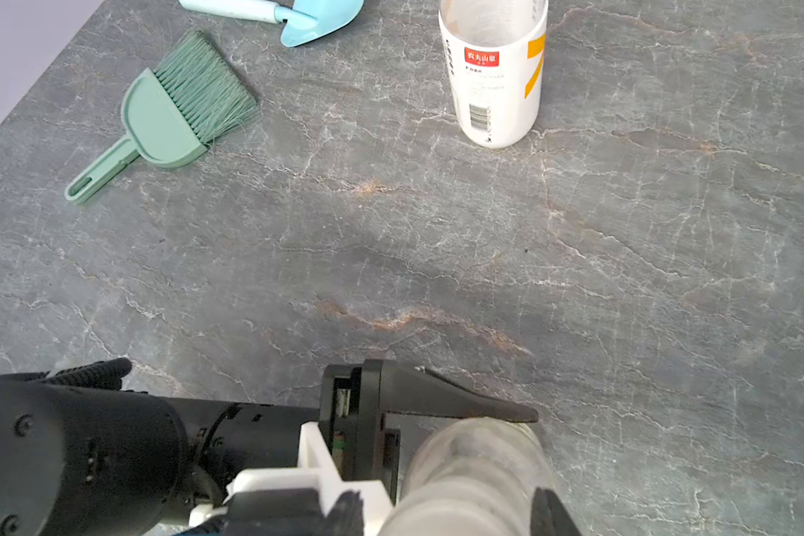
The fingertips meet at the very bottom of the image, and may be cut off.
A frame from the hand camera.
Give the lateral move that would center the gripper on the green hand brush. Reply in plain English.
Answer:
Should be 24.7 cm to the left.
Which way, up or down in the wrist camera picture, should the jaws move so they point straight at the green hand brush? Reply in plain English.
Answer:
Up, in the image.
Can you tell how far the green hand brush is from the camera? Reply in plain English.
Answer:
Looks like 39.4 cm.
